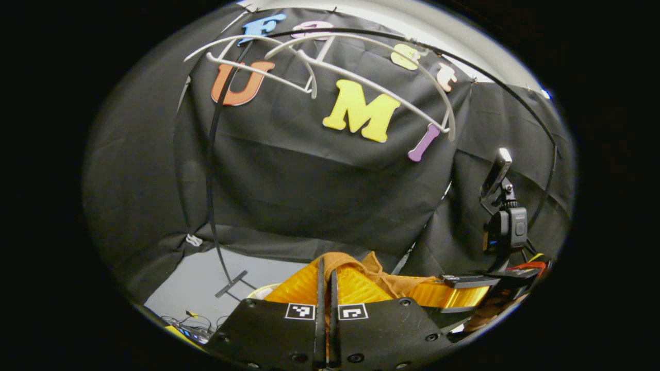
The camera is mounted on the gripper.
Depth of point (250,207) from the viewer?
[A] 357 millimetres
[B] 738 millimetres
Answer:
[B] 738 millimetres
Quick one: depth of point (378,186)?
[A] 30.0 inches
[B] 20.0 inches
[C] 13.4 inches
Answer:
[A] 30.0 inches
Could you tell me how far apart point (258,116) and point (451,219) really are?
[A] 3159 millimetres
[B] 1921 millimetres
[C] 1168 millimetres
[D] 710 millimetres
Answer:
[C] 1168 millimetres
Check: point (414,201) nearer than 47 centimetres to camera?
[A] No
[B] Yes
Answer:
[A] No
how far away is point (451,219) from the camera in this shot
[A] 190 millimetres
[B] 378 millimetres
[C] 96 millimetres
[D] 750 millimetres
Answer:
[D] 750 millimetres
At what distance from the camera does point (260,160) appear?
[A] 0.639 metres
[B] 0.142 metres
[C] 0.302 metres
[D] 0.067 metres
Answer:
[A] 0.639 metres
